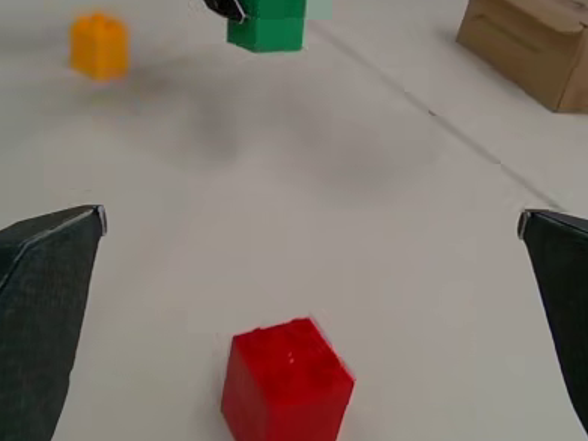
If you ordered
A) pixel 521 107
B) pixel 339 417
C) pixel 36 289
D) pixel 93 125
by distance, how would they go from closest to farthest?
pixel 36 289 < pixel 339 417 < pixel 93 125 < pixel 521 107

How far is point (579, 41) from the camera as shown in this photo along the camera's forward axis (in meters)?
0.515

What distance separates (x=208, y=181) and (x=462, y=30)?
0.455 m

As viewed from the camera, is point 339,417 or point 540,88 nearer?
point 339,417

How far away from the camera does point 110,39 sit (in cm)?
40.1

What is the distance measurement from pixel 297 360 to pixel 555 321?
0.111 metres

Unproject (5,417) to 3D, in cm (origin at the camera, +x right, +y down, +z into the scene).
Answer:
(-3.1, 2.1, 6.5)

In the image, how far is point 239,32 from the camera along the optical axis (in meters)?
0.346

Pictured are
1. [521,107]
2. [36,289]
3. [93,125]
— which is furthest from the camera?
[521,107]

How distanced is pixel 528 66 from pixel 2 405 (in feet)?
1.952

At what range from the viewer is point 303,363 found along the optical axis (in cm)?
19.1

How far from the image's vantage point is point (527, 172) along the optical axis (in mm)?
423

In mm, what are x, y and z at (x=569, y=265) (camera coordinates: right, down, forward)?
(40, 6, 87)

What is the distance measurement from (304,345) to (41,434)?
0.127 meters

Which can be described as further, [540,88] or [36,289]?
[540,88]

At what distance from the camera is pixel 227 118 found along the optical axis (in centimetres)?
39.7

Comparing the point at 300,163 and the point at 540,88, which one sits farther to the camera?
the point at 540,88

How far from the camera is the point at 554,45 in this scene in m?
0.540

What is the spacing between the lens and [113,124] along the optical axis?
363 mm

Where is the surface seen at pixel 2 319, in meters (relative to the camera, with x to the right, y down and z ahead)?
(-0.032, 0.011, 0.064)

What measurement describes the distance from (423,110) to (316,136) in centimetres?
12.6

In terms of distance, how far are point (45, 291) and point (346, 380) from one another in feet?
0.420

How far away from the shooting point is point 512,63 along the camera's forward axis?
1.944 feet
